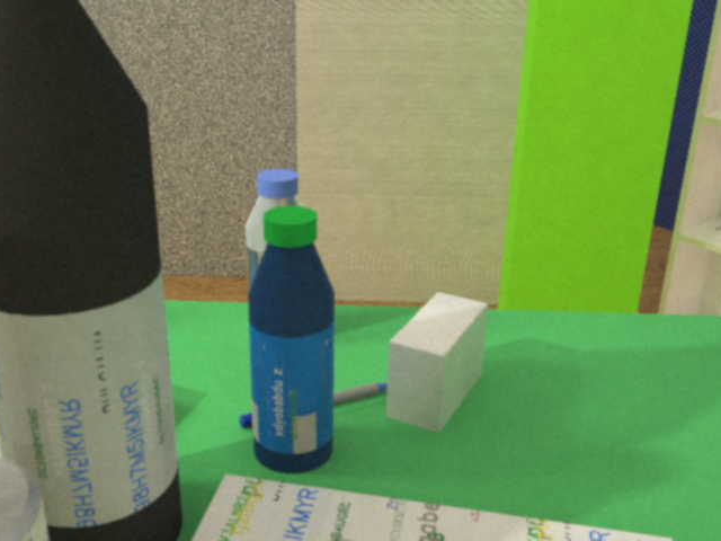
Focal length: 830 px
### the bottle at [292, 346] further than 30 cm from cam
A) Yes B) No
A)

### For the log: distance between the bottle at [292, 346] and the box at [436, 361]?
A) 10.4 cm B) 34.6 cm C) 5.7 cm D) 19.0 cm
A)

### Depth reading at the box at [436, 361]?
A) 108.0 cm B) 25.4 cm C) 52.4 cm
C)

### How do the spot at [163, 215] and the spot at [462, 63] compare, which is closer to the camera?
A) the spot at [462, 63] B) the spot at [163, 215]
A)

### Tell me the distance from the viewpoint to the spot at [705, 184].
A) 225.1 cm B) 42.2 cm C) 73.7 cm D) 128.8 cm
A)

